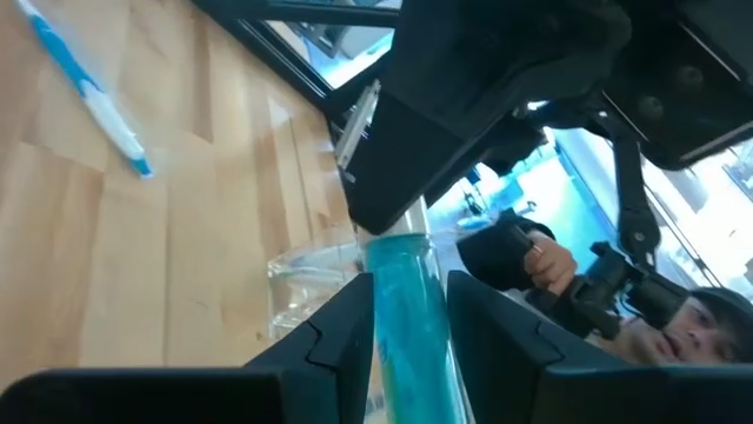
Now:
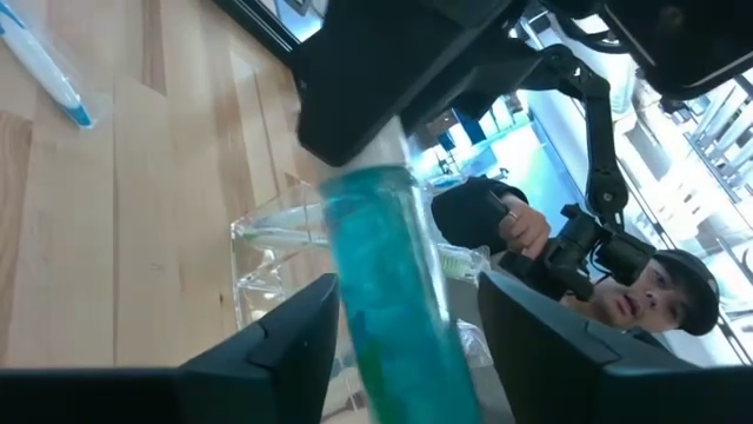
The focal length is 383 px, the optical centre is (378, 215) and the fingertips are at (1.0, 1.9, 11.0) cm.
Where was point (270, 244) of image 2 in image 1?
[304, 283]
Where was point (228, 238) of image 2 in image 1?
[266, 276]
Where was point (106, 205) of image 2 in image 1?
[160, 247]
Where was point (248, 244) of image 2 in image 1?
[284, 282]
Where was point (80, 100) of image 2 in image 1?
[143, 152]
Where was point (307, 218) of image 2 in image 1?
[340, 258]
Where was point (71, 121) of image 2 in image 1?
[134, 171]
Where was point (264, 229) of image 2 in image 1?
[299, 268]
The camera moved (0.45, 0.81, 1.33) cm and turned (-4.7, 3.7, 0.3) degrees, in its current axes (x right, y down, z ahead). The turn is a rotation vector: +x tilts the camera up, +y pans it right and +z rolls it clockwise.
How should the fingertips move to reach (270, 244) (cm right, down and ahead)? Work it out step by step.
In image 1: (304, 283)
Lens distortion: small
Corrected for the turn = (304, 283) rotated by (4.7, -3.7, -0.3) degrees = (279, 252)
Shift in x = 279 - 270 = 9 px, too small to triangulate
Depth ~ 34.8 cm
Right of the camera = (x - centre x) * depth / focal length = (270 - 378) * 34.8 / 383 = -9.8 cm
Down from the camera = (y - centre y) * depth / focal length = (244 - 215) * 34.8 / 383 = 2.6 cm
From the fingertips = (right, down, depth) - fingertips = (-9.8, 2.6, 34.8) - (1.0, 1.9, 11.0) = (-10.8, 0.7, 23.8) cm
Would closing now pinch that exact spot? no
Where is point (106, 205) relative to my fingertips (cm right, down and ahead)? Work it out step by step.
In image 1: (160, 247)
Lens distortion: small
Corrected for the turn = (160, 247) rotated by (4.7, -3.7, -0.3) degrees = (127, 217)
Shift in x = 127 - 106 = 21 px
Pixels from centre = 127 - 378 = -251 px
Depth = (focal length * move right - pixels from centre * move ahead) / shift = (383 * 0.45 - (-251) * 1.33) / 21 = (172.35 - (-333.83)) / 21 = 506.18 / 21 = 24.1 cm
Right of the camera ~ -17.4 cm
Down from the camera ~ -0.6 cm
From the fingertips = (right, down, depth) - fingertips = (-17.4, -0.6, 24.1) - (1.0, 1.9, 11.0) = (-18.4, -2.5, 13.1) cm
Would closing now pinch that exact spot? no
